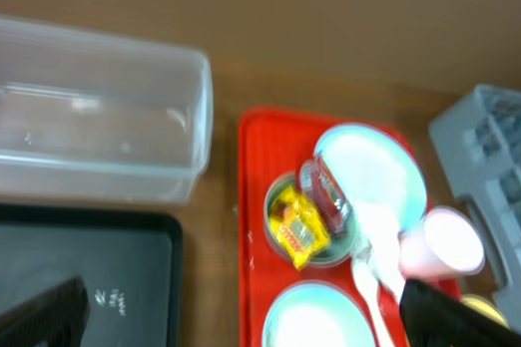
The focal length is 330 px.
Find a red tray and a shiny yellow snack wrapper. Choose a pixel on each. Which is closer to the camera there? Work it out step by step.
Red tray: pixel (280, 133), depth ≈ 51.8 cm
Shiny yellow snack wrapper: pixel (298, 228), depth ≈ 36.5 cm
Depths: 36.5 < 51.8
Answer: shiny yellow snack wrapper
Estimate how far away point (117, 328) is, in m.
0.324
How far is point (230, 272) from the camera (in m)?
0.385
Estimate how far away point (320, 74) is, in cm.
59.8
